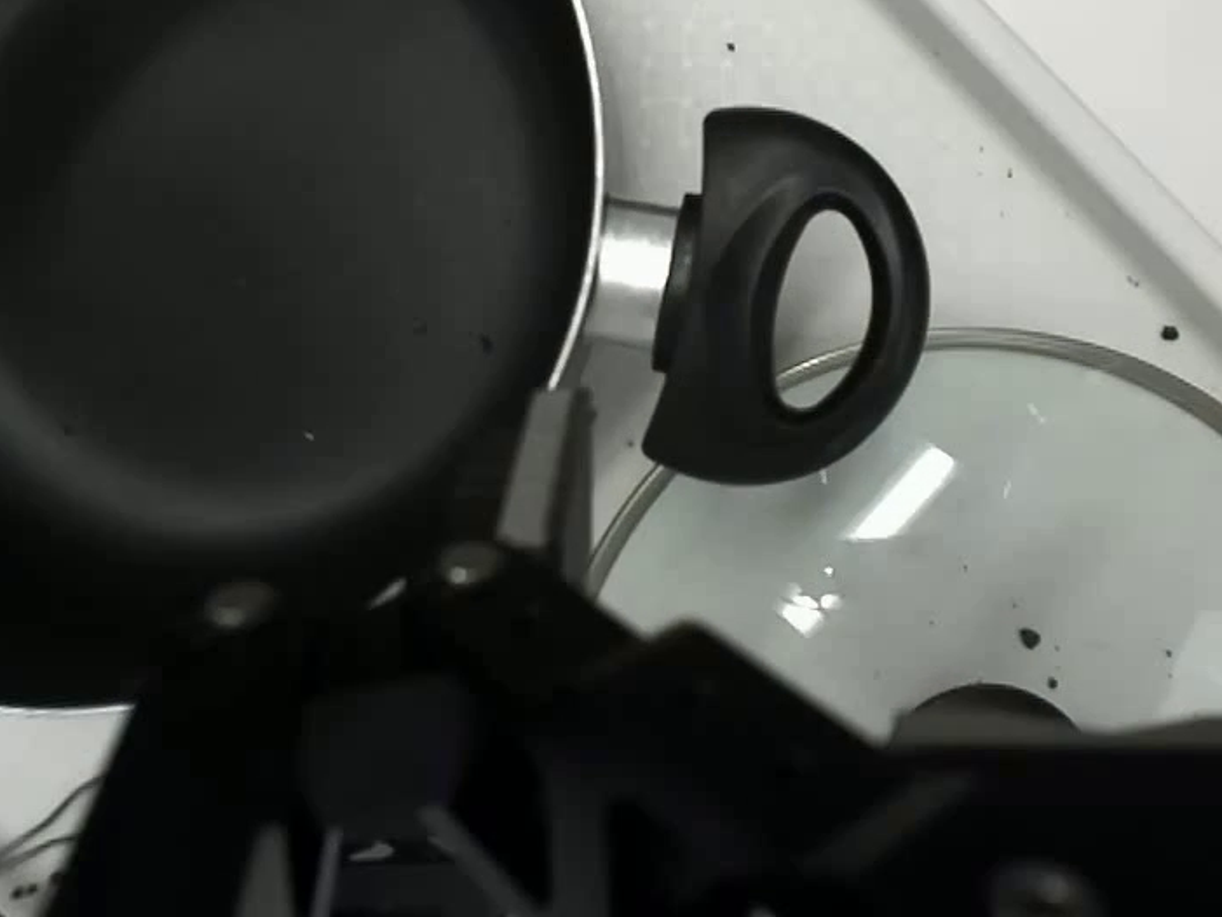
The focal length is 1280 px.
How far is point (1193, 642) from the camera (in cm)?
37.6
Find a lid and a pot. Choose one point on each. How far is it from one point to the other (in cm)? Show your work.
Lid: pixel (1076, 499), depth ≈ 37.9 cm
Pot: pixel (239, 185), depth ≈ 40.0 cm
Difference across the image ≈ 27.2 cm
Depth difference = 40.0 - 37.9 = 2.1 cm
Straight-line distance = sqrt(difference across the image^2 + depth difference^2) = sqrt(27.2^2 + 2.1^2) = 27.3 cm
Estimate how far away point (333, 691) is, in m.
0.106
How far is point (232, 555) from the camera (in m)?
0.380
